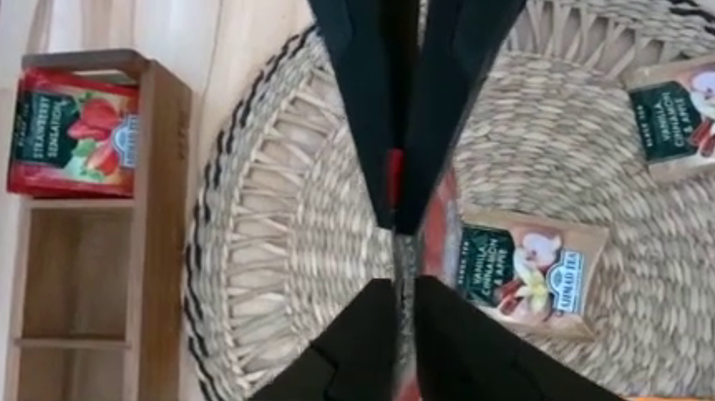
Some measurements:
> Give me the depth of the spot at pixel (466, 370). Give it in centimetres. Round it. Format: JSON
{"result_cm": 7}
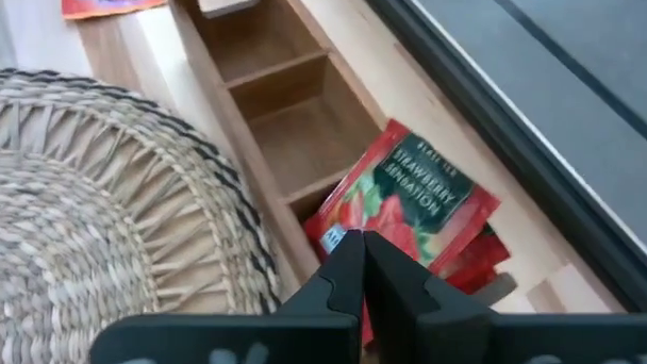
> Give me the depth of the spot at pixel (639, 12). Give it in centimetres. Round it. Format: JSON
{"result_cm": 169}
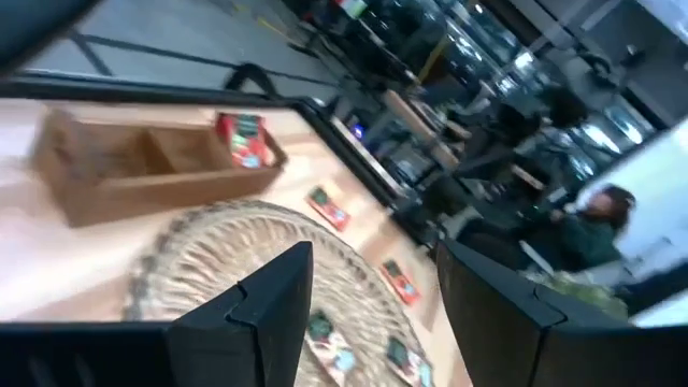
> Give me the depth of the spot at pixel (208, 51). Give it in centimetres. Round it. Format: JSON
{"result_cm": 262}
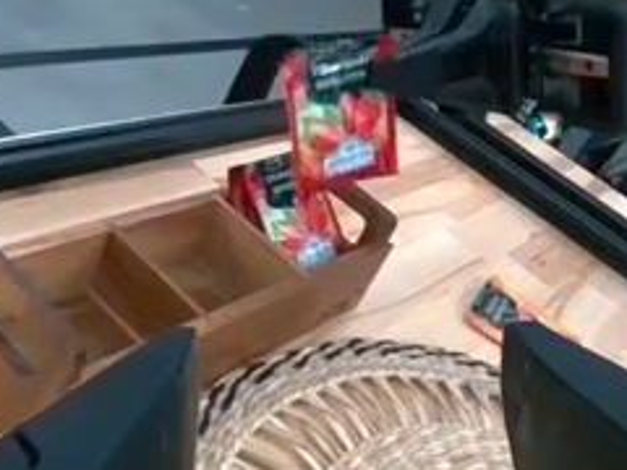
> Give me the depth of the spot at pixel (482, 137). Give it in centimetres. Round it. Format: JSON
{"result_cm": 83}
